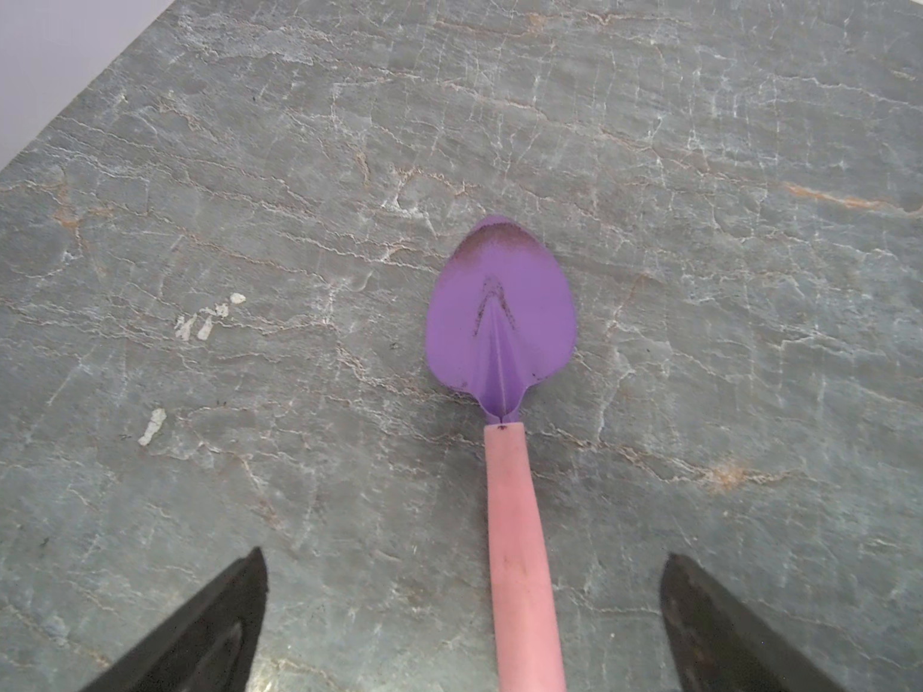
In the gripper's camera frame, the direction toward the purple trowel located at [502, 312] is up.
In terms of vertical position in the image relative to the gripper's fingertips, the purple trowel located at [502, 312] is further up.
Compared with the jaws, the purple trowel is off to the right.
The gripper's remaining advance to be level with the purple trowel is 10.9cm.
